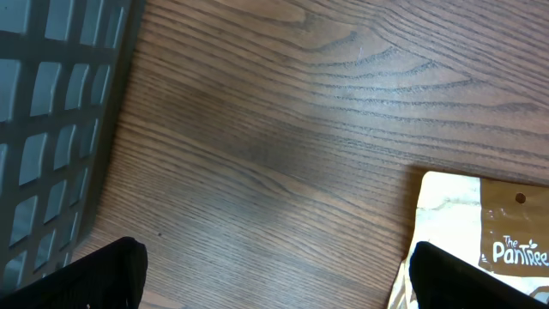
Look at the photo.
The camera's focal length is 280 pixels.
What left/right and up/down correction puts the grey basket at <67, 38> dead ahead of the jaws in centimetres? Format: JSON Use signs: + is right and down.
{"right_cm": -9.8, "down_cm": -6.5}
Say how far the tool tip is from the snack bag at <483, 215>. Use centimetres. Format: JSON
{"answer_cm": 18.1}
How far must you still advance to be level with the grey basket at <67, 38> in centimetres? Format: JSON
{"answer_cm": 7.1}
